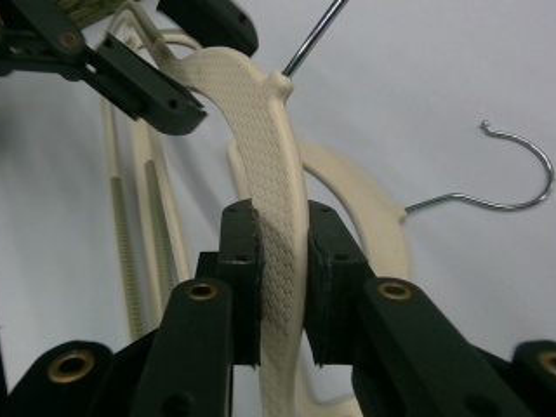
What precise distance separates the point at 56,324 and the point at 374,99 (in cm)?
21.4

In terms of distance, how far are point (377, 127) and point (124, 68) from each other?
0.485 feet

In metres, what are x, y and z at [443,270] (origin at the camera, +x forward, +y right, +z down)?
(0.175, 0.073, 0.028)

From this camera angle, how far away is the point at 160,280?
7.15 inches

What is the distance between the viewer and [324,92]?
0.239 meters

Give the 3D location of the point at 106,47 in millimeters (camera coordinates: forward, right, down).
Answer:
(115, -54, -51)

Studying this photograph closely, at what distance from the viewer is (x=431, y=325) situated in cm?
6.3

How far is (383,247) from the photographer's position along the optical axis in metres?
0.182

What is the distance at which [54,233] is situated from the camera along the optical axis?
8.06 inches

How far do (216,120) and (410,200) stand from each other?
0.408 ft

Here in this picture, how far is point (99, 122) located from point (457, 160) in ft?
0.725

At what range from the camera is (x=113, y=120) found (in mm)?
246

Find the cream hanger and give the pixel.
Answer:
(264, 131)

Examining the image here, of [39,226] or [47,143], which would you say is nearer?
[39,226]

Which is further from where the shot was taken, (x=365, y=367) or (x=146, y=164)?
(x=146, y=164)

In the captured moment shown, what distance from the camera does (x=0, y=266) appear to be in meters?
0.197

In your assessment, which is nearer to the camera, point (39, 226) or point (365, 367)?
point (365, 367)

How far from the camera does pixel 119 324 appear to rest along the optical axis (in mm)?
175
